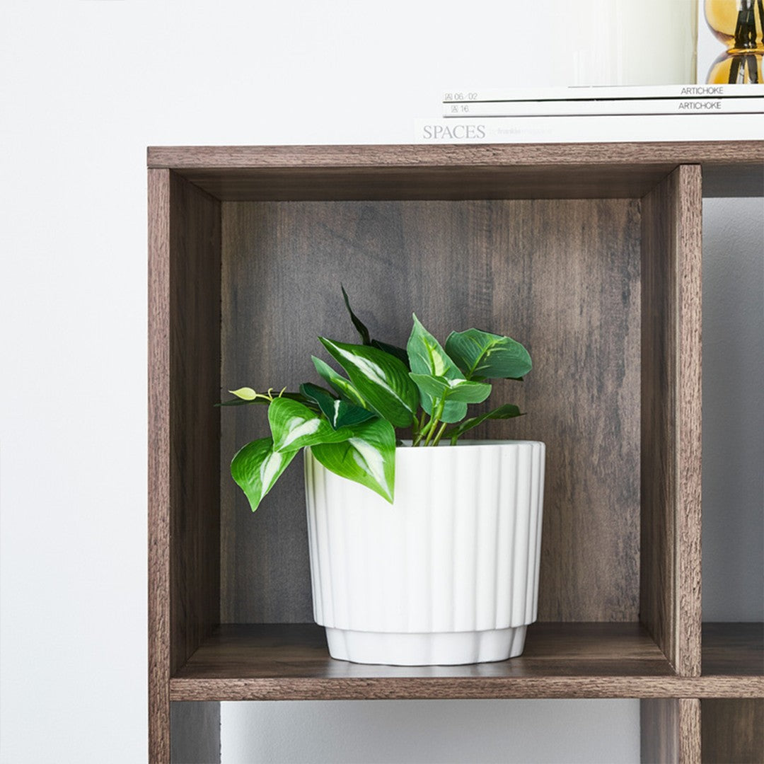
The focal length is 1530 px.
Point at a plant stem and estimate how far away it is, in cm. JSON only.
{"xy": [435, 420], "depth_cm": 103.3}
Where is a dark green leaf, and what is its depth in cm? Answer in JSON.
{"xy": [378, 380], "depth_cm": 102.7}
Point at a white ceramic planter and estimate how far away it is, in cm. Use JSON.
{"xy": [429, 555], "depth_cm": 101.5}
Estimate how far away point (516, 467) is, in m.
1.03
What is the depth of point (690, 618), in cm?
100.2
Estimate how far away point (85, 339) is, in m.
1.28
